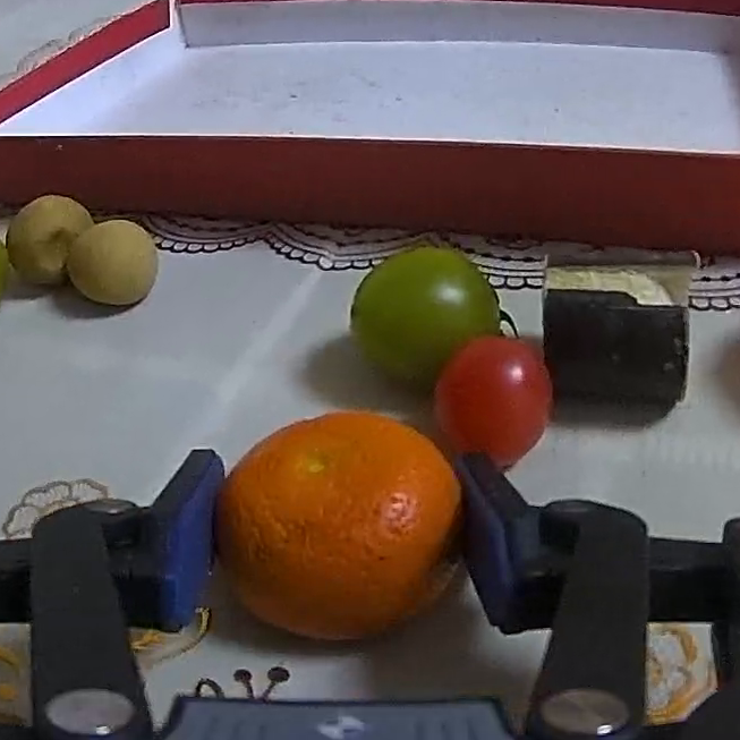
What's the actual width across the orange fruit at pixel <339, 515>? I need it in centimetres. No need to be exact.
I'd estimate 4 centimetres.
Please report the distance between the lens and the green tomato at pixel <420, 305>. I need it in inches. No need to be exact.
Its depth is about 7 inches.
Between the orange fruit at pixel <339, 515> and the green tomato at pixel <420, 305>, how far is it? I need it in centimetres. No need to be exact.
It comes to 8 centimetres.
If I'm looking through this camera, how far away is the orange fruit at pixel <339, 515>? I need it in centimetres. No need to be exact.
It's roughly 12 centimetres from the lens.
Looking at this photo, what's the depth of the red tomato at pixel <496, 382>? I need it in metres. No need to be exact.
Approximately 0.17 metres.
